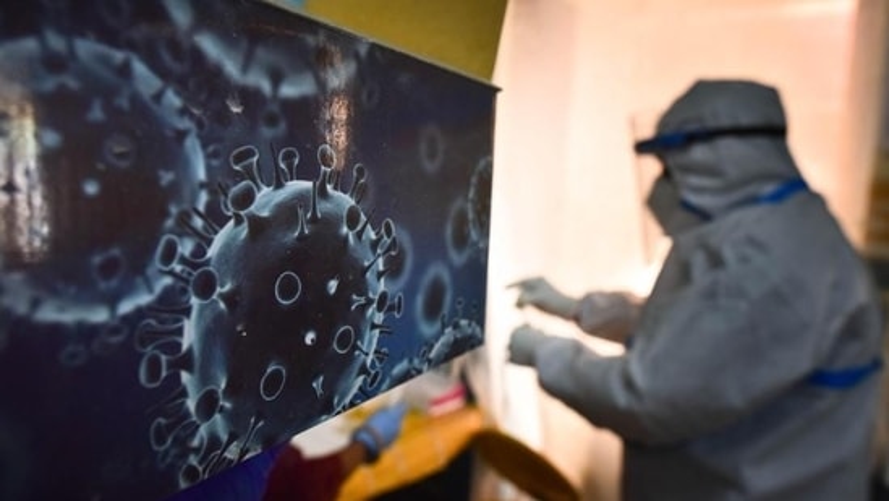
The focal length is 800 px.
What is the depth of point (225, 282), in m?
1.080
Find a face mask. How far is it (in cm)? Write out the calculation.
Position in the image: (669, 208)
Opposite edges: (655, 182), (684, 231)
Size in pixels = sqrt((684 - 655)^2 + (231 - 182)^2) = 57 px
True size: about 12.8 cm
Depth = focal length * true size / size in pixels = 800 * 12.8 / 57 = 179.6 cm
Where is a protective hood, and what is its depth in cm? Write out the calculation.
Position in the image: (724, 149)
Opposite edges: (701, 211), (750, 81)
Size in pixels = sqrt((750 - 701)^2 + (211 - 81)^2) = 139 px
True size: about 28.9 cm
Depth = focal length * true size / size in pixels = 800 * 28.9 / 139 = 166.3 cm
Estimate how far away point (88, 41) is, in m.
0.924
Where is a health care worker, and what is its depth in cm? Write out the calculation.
Position in the image: (729, 321)
Opposite edges: (726, 81), (732, 496)
Size in pixels = sqrt((732 - 726)^2 + (496 - 81)^2) = 415 px
True size: about 83.6 cm
Depth = focal length * true size / size in pixels = 800 * 83.6 / 415 = 161.2 cm
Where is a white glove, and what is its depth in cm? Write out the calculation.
Position in the image: (543, 297)
Opposite edges: (510, 284), (574, 308)
Size in pixels = sqrt((574 - 510)^2 + (308 - 284)^2) = 68 px
True size: about 17.1 cm
Depth = focal length * true size / size in pixels = 800 * 17.1 / 68 = 201.2 cm
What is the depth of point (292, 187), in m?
1.146
